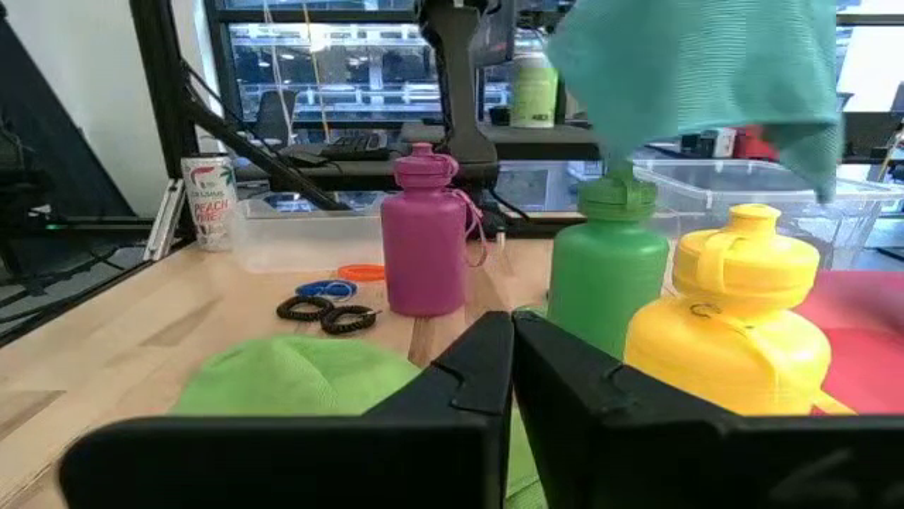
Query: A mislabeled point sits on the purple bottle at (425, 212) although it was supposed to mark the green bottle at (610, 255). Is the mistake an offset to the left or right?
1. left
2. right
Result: 1. left
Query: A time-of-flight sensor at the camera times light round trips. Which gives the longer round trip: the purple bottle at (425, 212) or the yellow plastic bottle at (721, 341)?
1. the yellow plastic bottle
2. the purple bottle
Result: 2. the purple bottle
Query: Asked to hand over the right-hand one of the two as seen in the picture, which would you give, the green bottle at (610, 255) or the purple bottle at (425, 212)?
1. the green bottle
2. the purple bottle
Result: 1. the green bottle
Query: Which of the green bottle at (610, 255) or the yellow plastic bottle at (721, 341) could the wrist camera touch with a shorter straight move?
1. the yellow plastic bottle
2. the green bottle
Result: 1. the yellow plastic bottle
